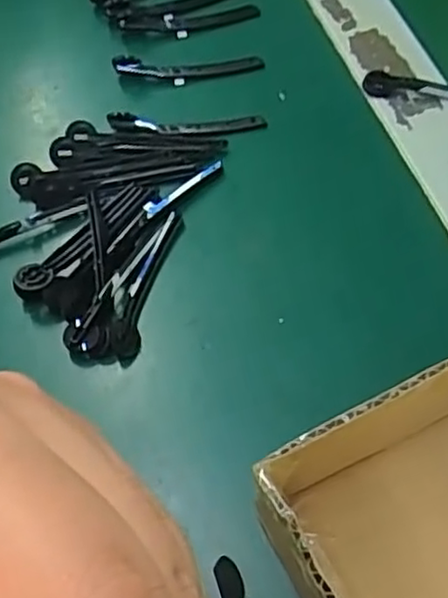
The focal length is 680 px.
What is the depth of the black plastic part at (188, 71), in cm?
33.6
